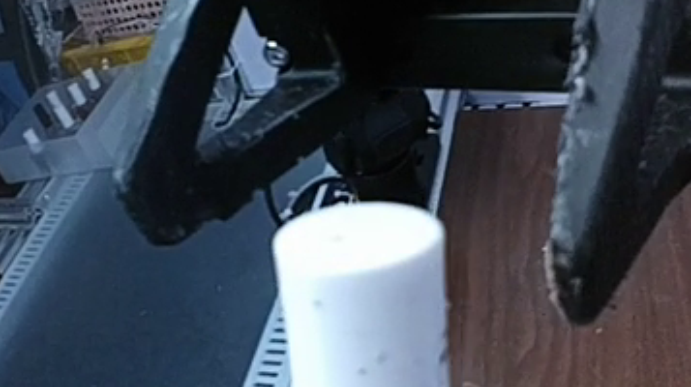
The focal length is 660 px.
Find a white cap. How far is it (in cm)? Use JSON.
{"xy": [362, 279], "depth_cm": 5.2}
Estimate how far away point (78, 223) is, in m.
0.738
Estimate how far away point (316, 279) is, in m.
0.053
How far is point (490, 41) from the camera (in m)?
0.135
